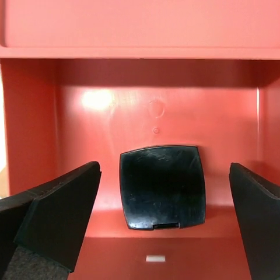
am I lined up on the coral plastic drawer box at column 156, row 35 to within 40 mm
1: No
2: Yes
=> 1
Moving forward 60 mm along where it's aimed, does the hand stay short of the coral plastic drawer box at column 156, row 35?
1: Yes
2: No
=> 2
Verify: TCP axis passes within 20 mm of the glossy black square compact at column 163, row 187.
1: Yes
2: No
=> 2
